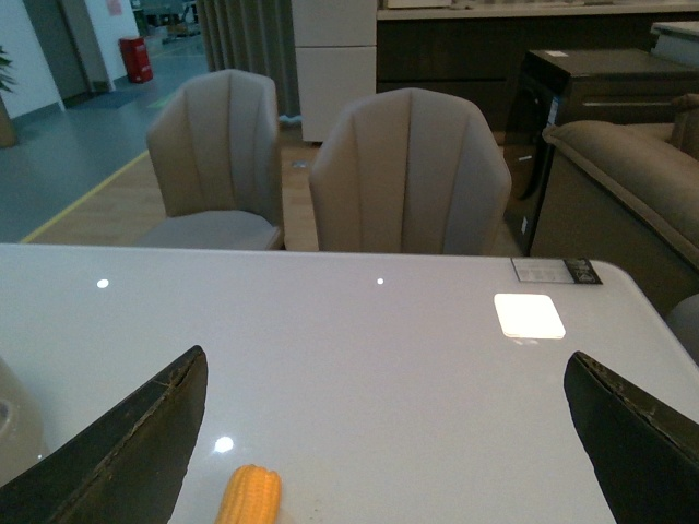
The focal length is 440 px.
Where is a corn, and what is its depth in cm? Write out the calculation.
Position in the image: (249, 497)
Edges: (224, 494), (281, 494)
Size in the image = 281 − 224 = 57 px
True size ≈ 5.0 cm
Distance from the camera = focal length × true size / size in the image = 440 × 5.0 / 57 = 38.6 cm
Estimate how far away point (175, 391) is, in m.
0.083
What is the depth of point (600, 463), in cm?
9.0
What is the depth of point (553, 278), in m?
0.753
